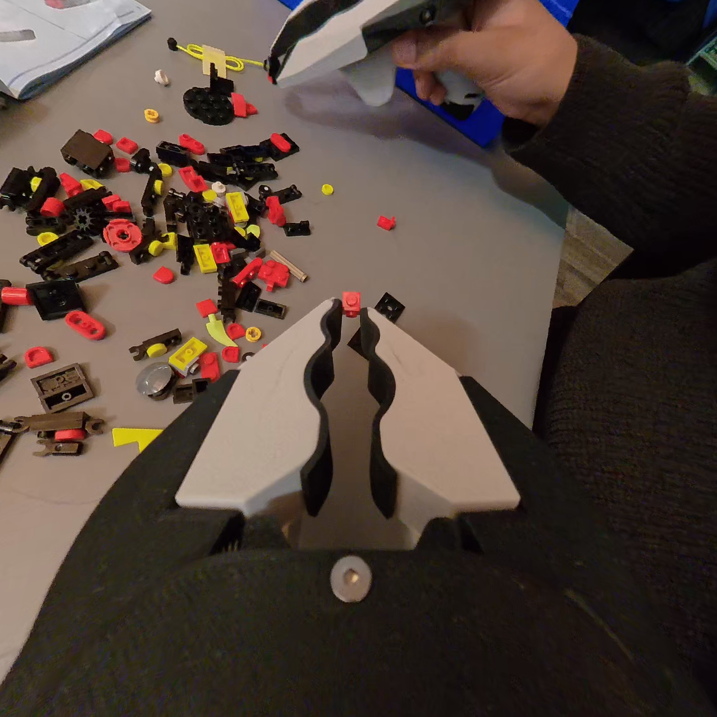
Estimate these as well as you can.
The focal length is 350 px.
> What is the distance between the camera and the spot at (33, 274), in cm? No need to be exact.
Close to 15 cm.
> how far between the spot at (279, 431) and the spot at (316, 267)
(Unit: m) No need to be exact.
Estimated: 0.15 m.
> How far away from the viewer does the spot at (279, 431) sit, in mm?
79 mm from the camera.
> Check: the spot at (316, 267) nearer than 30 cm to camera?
Yep.
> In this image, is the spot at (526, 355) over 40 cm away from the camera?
Nope.
